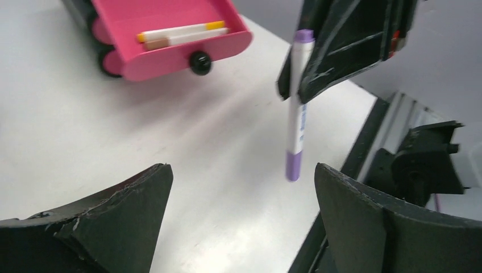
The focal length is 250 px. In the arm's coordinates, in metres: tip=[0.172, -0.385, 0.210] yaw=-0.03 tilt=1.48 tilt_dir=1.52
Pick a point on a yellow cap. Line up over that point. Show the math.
Yellow cap: at (216, 25)
Spot straight below the gripper: (205, 240)
Offset right in the picture ≈ -0.024 m, after correcting for the viewing angle (in raw pixels, the point is right of the landing spot)
Offset up in the picture ≈ 0.262 m
Picture right, in the arm's axes = (cos(yaw), sin(yaw)) = (cos(-0.03), sin(-0.03)) = (1.000, -0.030)
Picture up, in the arm's axes = (-sin(yaw), cos(yaw)) = (0.030, 1.000)
Move = offset right × picture right + offset up × picture up = -0.024 × (1.000, -0.030) + 0.262 × (0.030, 1.000) = (-0.016, 0.263) m
Goal = tip + move = (0.172, -0.385) + (-0.016, 0.263) = (0.156, -0.122) m
Length of the move = √((-0.016)² + 0.263²) = 0.263 m
Lined up to begin with (within 0.02 m)? 0.263 ≥ 0.02, so no
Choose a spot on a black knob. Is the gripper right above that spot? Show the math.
Black knob: at (199, 60)
Spot straight below the gripper: (205, 240)
Offset right in the picture ≈ -0.038 m
Offset up in the picture ≈ 0.177 m
Picture right, in the arm's axes = (cos(yaw), sin(yaw)) = (cos(-0.03), sin(-0.03)) = (1.000, -0.030)
Picture up, in the arm's axes = (-sin(yaw), cos(yaw)) = (0.030, 1.000)
Move = offset right × picture right + offset up × picture up = -0.038 × (1.000, -0.030) + 0.177 × (0.030, 1.000) = (-0.033, 0.178) m
Goal = tip + move = (0.172, -0.385) + (-0.033, 0.178) = (0.139, -0.207) m
Length of the move = √((-0.033)² + 0.178²) = 0.181 m
Lined up (within 0.02 m)? 0.181 ≥ 0.02, so no
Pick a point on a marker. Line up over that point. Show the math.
Marker: at (151, 35)
Spot straight below the gripper: (205, 240)
Offset right in the picture ≈ -0.102 m
Offset up in the picture ≈ 0.209 m
Picture right, in the arm's axes = (cos(yaw), sin(yaw)) = (cos(-0.03), sin(-0.03)) = (1.000, -0.030)
Picture up, in the arm's axes = (-sin(yaw), cos(yaw)) = (0.030, 1.000)
Move = offset right × picture right + offset up × picture up = -0.102 × (1.000, -0.030) + 0.209 × (0.030, 1.000) = (-0.096, 0.212) m
Goal = tip + move = (0.172, -0.385) + (-0.096, 0.212) = (0.076, -0.173) m
Length of the move = √((-0.096)² + 0.212²) = 0.233 m
Lined up to begin with (within 0.02 m)? 0.233 ≥ 0.02, so no
